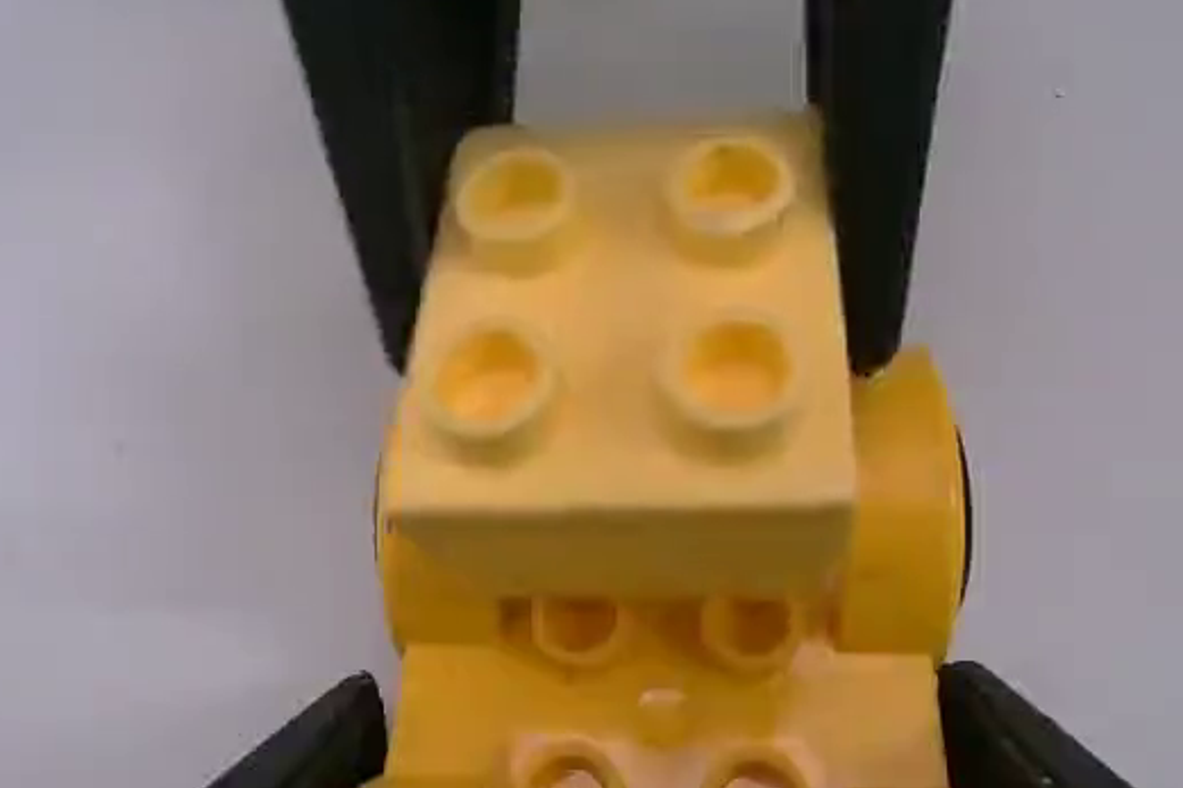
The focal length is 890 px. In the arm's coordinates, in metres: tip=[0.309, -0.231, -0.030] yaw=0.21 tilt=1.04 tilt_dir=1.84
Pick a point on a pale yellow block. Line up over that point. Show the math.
Pale yellow block: pixel (627, 355)
Where the gripper would land: (662, 718)
Offset right in the image ≈ 0.002 m
Offset up in the image ≈ 0.015 m
Image right, in the arm's axes = (cos(yaw), sin(yaw)) = (cos(0.21), sin(0.21)) = (0.978, 0.208)
Image up, in the arm's axes = (-sin(yaw), cos(yaw)) = (-0.208, 0.978)
Move = offset right × image right + offset up × image up = 0.002 × (0.978, 0.208) + 0.015 × (-0.208, 0.978) = (-0.001, 0.015) m
New position = tip + move = (0.309, -0.231) + (-0.001, 0.015) = (0.308, -0.216) m
Length of the move = √((-0.001)² + 0.015²) = 0.015 m
Lined up to begin with (within 0.02 m)? 0.015 < 0.02, so yes
